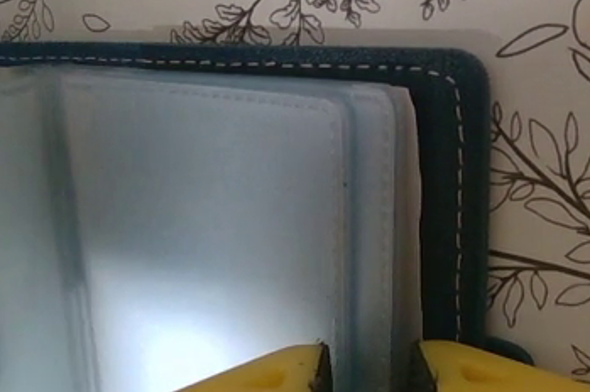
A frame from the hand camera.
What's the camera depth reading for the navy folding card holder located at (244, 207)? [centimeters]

9.8

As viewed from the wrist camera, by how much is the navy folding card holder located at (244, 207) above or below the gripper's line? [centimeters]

1.9 up

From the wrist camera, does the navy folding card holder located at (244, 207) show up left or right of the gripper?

left

